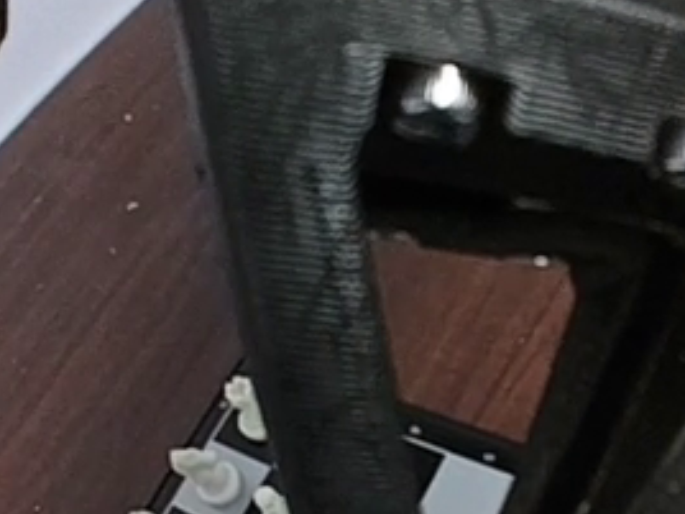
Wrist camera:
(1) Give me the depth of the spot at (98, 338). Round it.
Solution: Its depth is about 43 centimeters.
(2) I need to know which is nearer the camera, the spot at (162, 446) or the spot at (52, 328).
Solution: That would be the spot at (162, 446).
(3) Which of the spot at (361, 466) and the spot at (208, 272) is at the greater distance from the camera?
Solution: The spot at (208, 272) sits farther back.
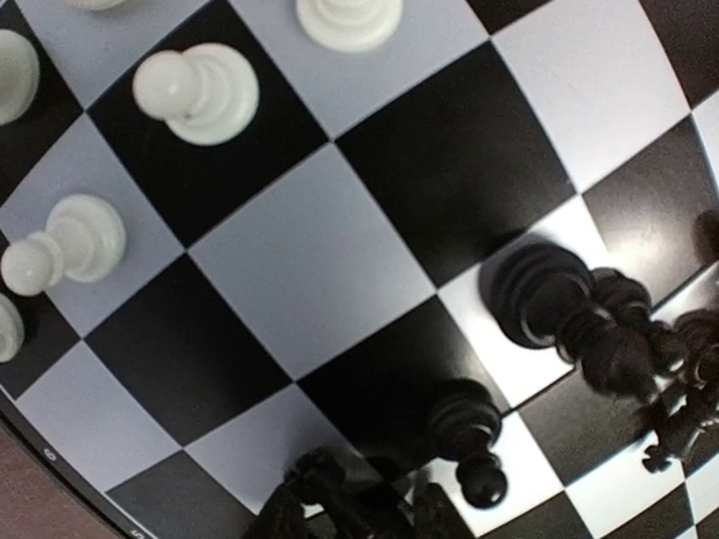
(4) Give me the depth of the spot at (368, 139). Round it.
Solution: Its depth is about 7 centimeters.
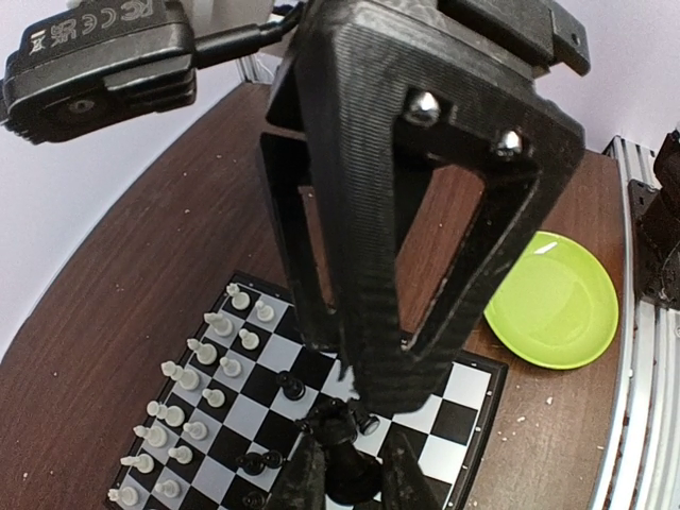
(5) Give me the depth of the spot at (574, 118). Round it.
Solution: Its depth is about 47 centimeters.
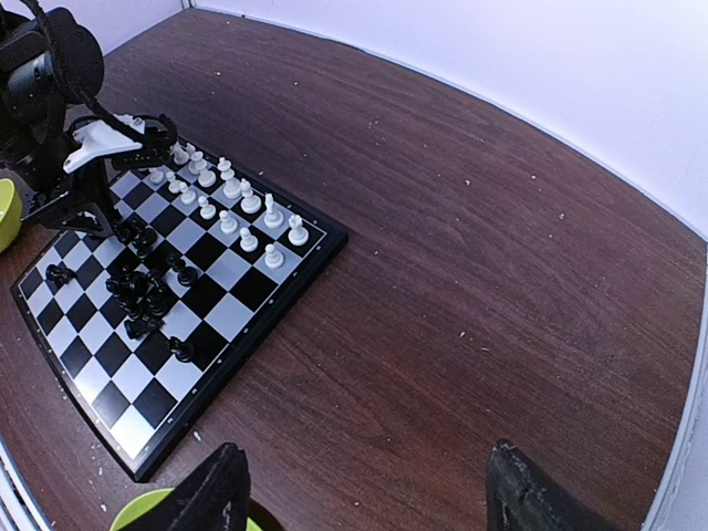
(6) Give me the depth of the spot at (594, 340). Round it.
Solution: Its depth is about 30 centimeters.
